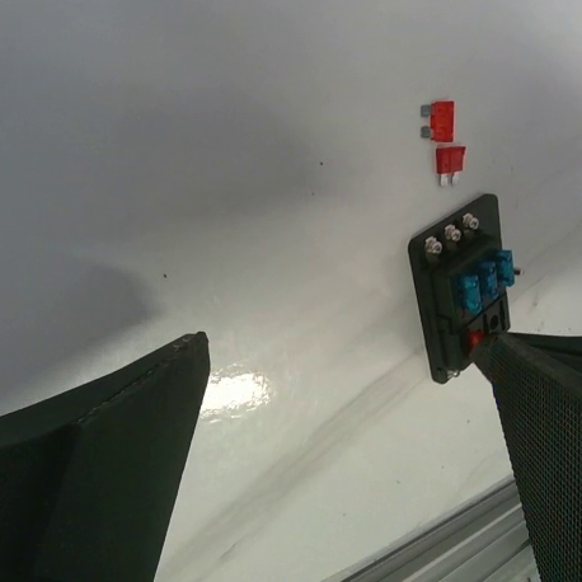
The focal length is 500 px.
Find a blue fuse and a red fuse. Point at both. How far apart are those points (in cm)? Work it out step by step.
Blue fuse: pixel (468, 282), depth ~ 23.2 cm
Red fuse: pixel (451, 155), depth ~ 23.9 cm
Offset in the image plane ~ 6.1 cm
Depth offset = 23.9 - 23.2 = 0.7 cm
Straight-line distance = sqrt(offset in the image plane**2 + depth offset**2) = sqrt(6.1**2 + 0.7**2) = 6.1 cm
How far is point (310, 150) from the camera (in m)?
0.188
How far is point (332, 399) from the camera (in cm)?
22.1
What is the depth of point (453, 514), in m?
0.311
